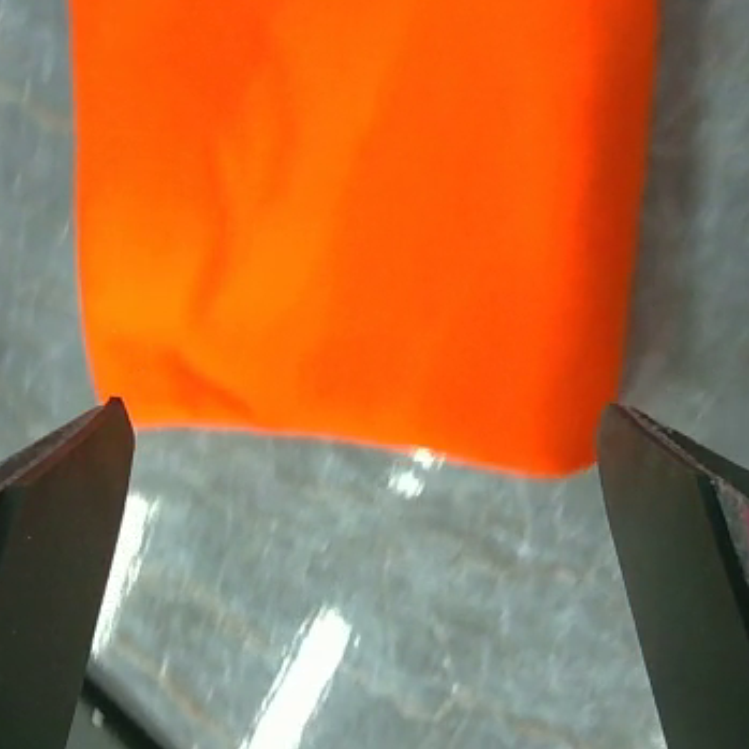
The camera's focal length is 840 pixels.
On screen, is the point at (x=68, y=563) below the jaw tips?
Yes.
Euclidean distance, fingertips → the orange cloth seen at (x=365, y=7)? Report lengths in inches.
4.4 inches.
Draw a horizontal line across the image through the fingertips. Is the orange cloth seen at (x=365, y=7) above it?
Yes.
